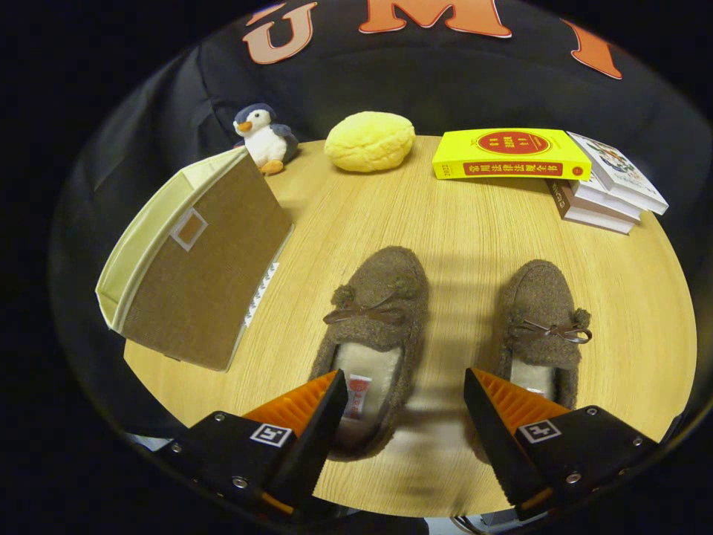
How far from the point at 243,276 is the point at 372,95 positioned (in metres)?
0.59

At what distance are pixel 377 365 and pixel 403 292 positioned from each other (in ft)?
0.24

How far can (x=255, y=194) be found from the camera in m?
0.29

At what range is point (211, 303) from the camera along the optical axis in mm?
247

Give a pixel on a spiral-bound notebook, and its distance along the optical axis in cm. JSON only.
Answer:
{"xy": [260, 290], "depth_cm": 32.8}

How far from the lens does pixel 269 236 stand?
0.34 metres

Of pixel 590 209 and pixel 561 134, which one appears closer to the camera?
pixel 590 209

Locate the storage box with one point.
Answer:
(194, 260)

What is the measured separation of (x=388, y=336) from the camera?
172 mm

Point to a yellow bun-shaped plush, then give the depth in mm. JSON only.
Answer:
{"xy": [370, 141], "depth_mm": 358}

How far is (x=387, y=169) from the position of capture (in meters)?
0.43

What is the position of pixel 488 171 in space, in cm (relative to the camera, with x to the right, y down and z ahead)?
(20.3, -18.4, 32.3)

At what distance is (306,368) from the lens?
24.8cm

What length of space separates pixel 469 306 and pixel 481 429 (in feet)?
0.57

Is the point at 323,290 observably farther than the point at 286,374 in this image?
Yes

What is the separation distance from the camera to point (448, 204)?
34.1cm

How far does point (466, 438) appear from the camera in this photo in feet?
0.53

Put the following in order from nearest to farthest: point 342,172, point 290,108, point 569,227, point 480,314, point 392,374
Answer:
point 392,374, point 480,314, point 569,227, point 342,172, point 290,108

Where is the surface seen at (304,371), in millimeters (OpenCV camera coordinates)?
(-63, 131, 247)

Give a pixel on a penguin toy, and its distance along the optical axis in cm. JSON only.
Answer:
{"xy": [264, 137], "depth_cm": 45.6}

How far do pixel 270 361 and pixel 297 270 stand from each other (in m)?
0.14
